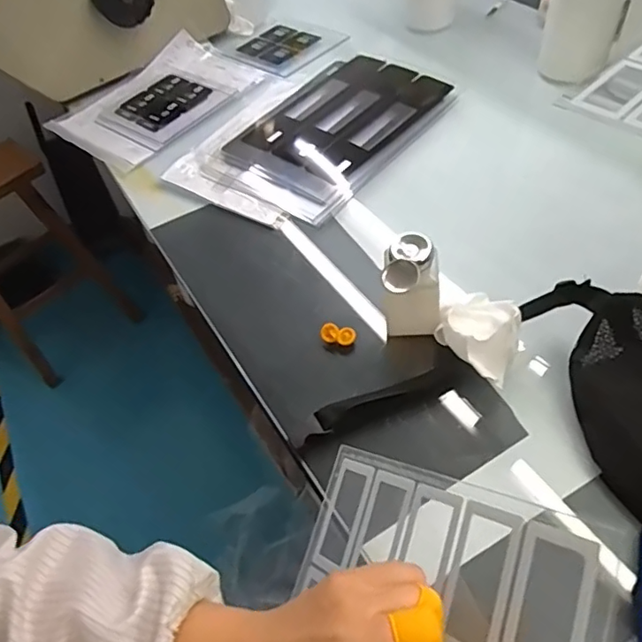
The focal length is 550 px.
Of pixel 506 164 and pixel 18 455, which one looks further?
pixel 18 455

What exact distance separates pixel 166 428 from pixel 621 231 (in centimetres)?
161.3

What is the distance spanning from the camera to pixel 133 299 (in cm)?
174.8

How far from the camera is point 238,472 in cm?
202.6

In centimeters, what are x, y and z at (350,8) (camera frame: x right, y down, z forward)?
(7.0, -74.3, 130.3)

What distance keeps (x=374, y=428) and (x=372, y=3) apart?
115.6cm

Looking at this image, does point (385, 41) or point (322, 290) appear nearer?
point (322, 290)

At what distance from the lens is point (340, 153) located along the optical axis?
785 mm

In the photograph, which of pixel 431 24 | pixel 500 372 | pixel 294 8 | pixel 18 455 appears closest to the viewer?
pixel 500 372

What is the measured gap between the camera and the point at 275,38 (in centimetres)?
105.3

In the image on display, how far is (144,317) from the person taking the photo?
1.798m

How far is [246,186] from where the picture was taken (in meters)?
0.777

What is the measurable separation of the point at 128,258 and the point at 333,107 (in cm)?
100.8

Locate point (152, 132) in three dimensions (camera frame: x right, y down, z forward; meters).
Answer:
(-0.276, -0.309, 0.898)

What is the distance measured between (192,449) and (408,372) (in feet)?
5.250

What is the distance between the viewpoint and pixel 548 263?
2.818 feet

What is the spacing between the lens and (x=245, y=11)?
1.339 metres

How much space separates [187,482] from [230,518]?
85.6 cm

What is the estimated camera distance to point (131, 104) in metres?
0.982

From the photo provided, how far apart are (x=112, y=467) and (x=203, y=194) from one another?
1.502 metres

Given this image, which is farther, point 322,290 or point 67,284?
point 67,284

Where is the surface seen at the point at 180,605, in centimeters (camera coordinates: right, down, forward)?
(-7.9, 16.1, 31.0)

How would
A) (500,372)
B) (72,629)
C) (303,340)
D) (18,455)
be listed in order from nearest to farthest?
1. (72,629)
2. (500,372)
3. (303,340)
4. (18,455)
